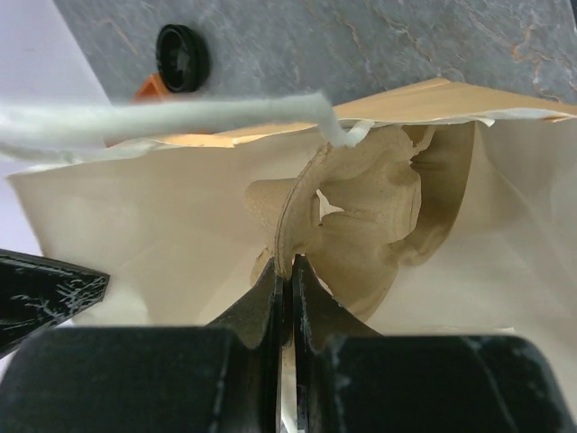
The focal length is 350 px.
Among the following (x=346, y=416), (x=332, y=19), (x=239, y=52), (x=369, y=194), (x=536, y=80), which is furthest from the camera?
(x=239, y=52)

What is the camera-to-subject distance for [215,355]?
0.03 metres

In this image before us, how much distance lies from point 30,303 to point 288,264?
102 millimetres

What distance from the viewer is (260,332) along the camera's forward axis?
0.232 feet

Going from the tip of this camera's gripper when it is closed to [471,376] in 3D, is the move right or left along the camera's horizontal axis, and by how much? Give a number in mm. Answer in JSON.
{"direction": "right", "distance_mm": 17}

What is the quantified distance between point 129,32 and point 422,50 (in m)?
0.48

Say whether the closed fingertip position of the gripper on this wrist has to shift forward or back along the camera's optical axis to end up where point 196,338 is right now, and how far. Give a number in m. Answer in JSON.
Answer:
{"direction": "back", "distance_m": 0.116}

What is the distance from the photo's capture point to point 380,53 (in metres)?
0.35

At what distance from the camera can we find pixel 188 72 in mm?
486

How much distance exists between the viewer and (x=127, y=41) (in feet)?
1.92

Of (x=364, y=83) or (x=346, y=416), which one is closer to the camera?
(x=346, y=416)

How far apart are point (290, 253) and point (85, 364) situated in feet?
0.35

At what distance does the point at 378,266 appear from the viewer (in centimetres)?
18.6

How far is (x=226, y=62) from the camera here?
1.576 ft

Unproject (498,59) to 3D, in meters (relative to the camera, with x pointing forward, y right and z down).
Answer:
(0.299, 0.175, -0.136)

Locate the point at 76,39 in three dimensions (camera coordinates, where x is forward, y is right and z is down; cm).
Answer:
(67.5, -42.0, -34.5)

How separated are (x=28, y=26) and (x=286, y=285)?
0.80 meters

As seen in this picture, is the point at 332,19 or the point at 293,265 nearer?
the point at 293,265

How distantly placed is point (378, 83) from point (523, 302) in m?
0.25

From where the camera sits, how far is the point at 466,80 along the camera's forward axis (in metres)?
0.32

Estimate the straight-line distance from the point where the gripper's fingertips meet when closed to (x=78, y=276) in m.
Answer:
0.09

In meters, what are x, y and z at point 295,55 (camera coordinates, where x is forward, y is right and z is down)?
(0.413, 0.002, -0.190)

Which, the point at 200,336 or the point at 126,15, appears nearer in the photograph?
the point at 200,336

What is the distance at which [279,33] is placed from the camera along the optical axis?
412 mm

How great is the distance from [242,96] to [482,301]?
0.39 meters

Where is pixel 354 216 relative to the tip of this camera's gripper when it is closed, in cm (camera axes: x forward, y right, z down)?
(2.7, 3.2, -1.9)

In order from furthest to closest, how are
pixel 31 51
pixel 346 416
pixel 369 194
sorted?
pixel 31 51
pixel 369 194
pixel 346 416
